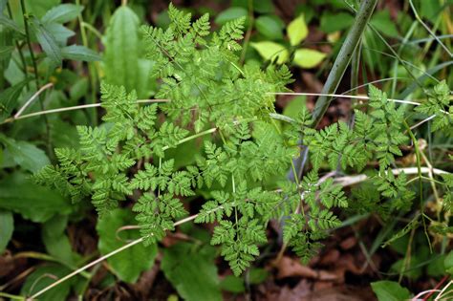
Operator: how long is the thing, the brown dead leaf at pixel (x=301, y=270)
Roughly is fine.
Robot: 6cm.
Operator: Would you mind estimating how wide the broad green leaf at pixel (x=123, y=52) is? Roughly is fine.
Robot: 3cm.
Operator: The twig at pixel (x=339, y=96) or the brown dead leaf at pixel (x=301, y=270): which one is nearer the camera?
Robot: The twig.
